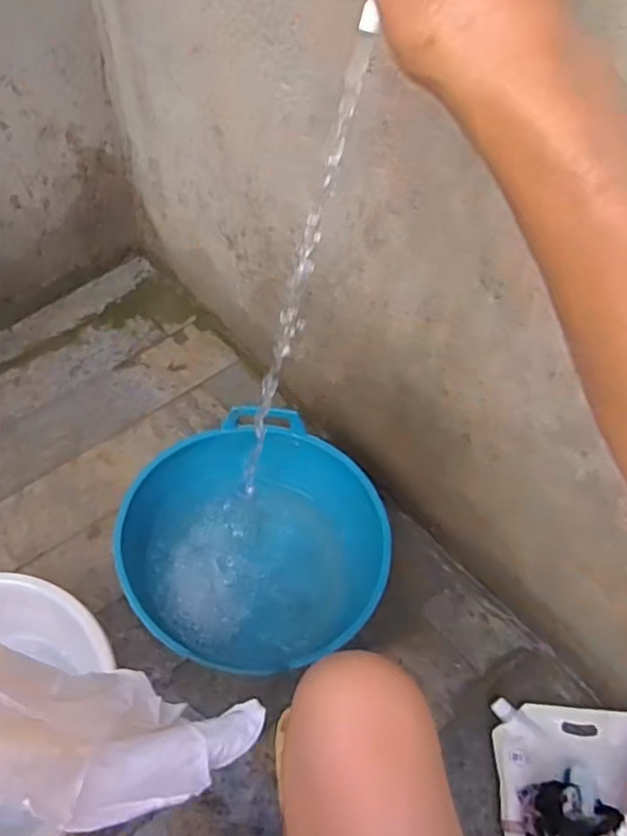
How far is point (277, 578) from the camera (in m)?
0.907
